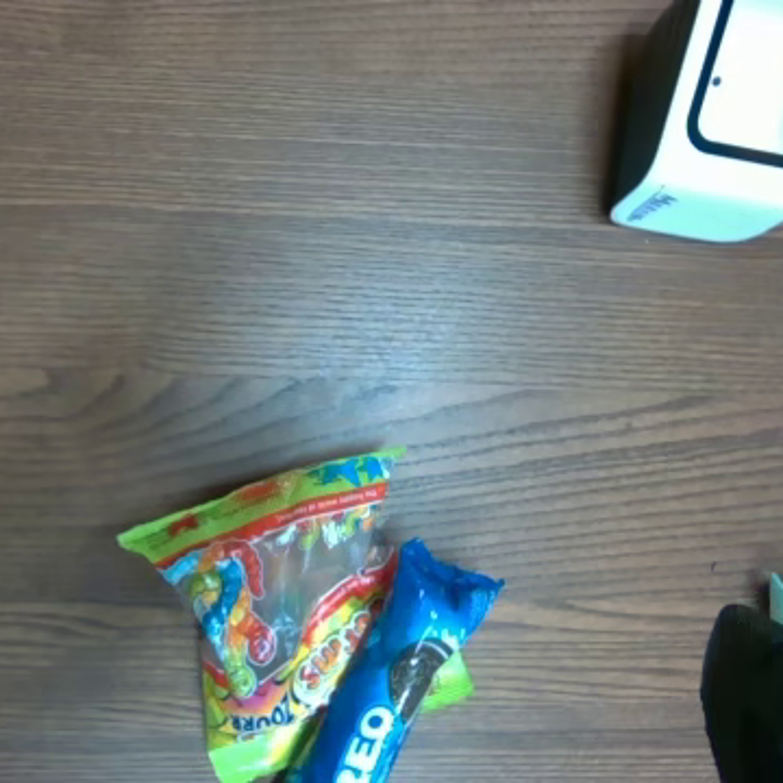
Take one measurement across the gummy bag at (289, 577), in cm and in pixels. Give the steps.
Physical size ≈ 11.0 cm
Opposite edges: (255, 483), (332, 691)
Size in pixels = √((332 - 255)² + (691 - 483)²) = 222 px
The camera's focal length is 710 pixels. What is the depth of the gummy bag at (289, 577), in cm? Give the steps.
Depth = focal length × physical size / size in pixels = 710 × 11.0 / 222 = 35.2 cm
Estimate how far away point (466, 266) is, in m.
0.401
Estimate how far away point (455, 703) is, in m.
0.393
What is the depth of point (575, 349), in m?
0.406
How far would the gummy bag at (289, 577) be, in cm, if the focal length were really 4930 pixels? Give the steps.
Depth = focal length × physical size / size in pixels = 4930 × 11.0 / 222 = 244.3 cm
